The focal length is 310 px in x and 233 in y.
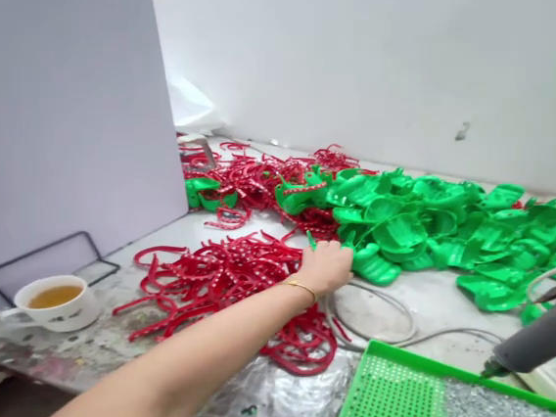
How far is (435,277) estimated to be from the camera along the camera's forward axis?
1.871 feet

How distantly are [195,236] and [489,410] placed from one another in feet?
1.980

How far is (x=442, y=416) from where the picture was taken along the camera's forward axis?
0.933ft

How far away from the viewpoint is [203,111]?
1267 mm

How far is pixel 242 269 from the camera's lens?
0.482 metres

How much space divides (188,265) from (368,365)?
1.152ft

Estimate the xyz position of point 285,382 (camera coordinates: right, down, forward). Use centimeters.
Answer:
(0.7, 28.8, 33.1)

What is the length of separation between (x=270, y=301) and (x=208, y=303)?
0.162 metres

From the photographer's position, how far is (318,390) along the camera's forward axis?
0.322 m

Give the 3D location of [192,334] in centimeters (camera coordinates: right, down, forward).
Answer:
(-7.1, 13.8, 23.3)

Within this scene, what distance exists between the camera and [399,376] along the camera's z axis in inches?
13.29

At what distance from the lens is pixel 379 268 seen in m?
0.542

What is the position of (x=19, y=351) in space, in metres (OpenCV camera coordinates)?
(-0.334, 0.245, 0.372)

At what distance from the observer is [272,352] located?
36.6 centimetres

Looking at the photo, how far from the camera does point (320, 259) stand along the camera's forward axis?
0.434 meters
